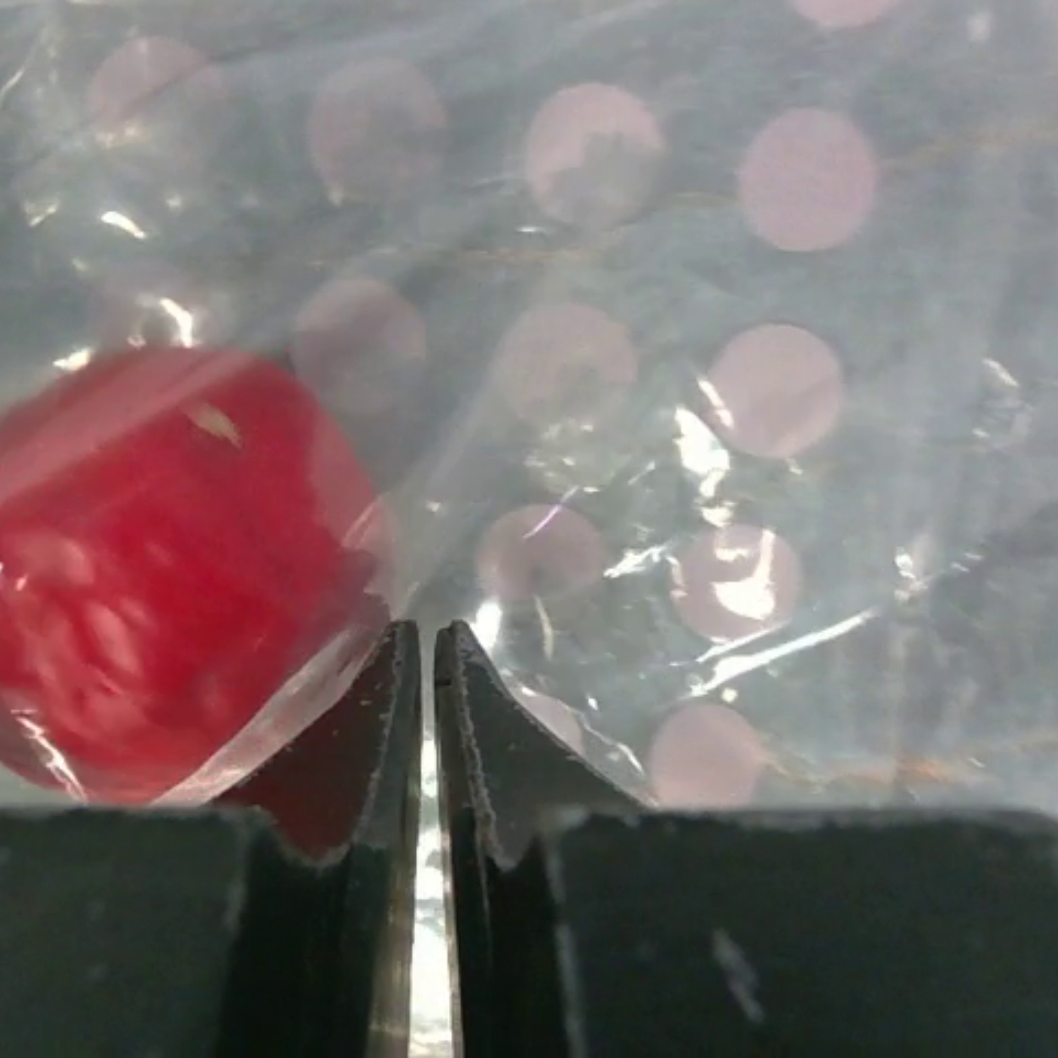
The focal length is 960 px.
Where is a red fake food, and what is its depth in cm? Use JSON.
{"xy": [148, 556], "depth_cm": 13.9}
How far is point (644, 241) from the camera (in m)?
0.18
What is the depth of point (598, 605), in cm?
19.9
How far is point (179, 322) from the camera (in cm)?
18.6
